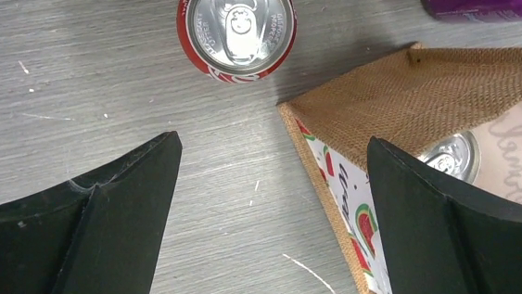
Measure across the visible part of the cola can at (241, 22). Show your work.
Actual span ≈ 6.0 cm
Edges: (177, 22), (296, 22)
Span in pixels = 296 - 177 = 119 px
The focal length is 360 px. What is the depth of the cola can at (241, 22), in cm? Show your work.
Depth = focal length * actual span / span in pixels = 360 * 6.0 / 119 = 18.2 cm
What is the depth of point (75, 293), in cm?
7.4
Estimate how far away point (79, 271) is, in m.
0.07
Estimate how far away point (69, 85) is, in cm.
27.7
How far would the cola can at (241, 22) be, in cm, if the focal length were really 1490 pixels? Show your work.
Depth = focal length * actual span / span in pixels = 1490 * 6.0 / 119 = 75.1 cm
